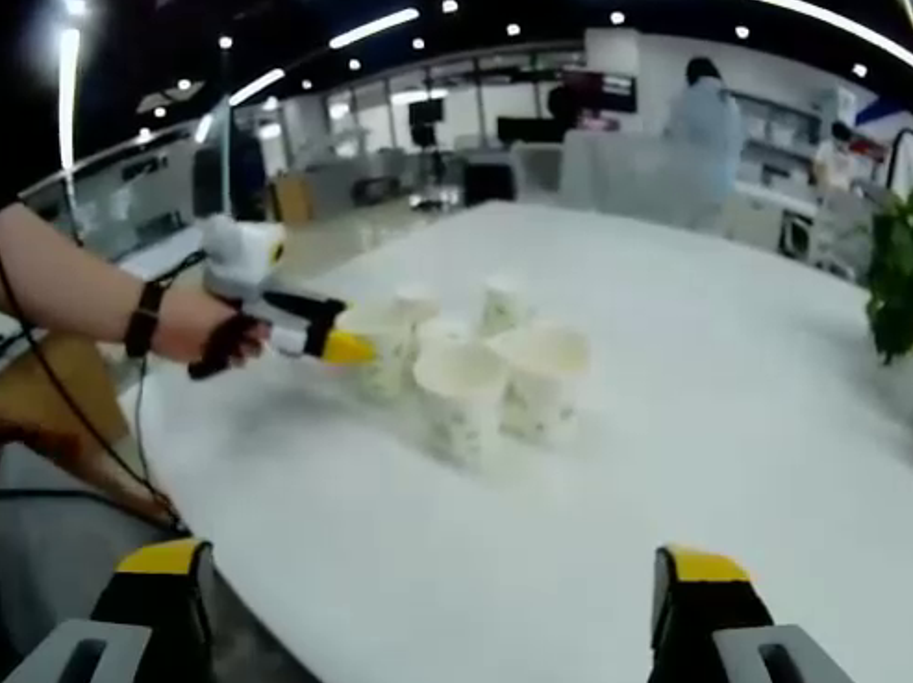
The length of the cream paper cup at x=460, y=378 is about 9.9 cm.
